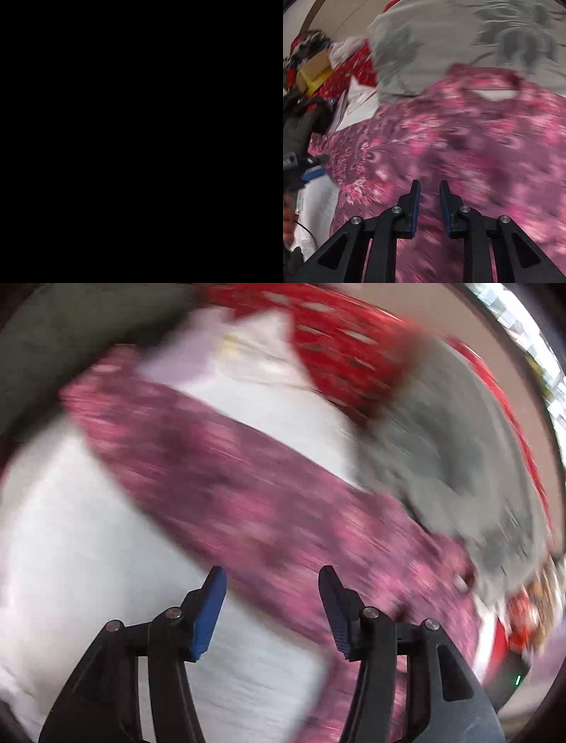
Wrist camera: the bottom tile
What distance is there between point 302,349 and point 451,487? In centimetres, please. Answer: around 31.3 centimetres
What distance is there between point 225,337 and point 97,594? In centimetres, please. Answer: around 38.8 centimetres
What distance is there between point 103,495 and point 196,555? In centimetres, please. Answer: around 9.2 centimetres
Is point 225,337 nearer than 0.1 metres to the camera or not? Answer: no
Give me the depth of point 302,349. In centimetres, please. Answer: around 28.8 centimetres
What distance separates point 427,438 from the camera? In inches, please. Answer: around 8.1 inches
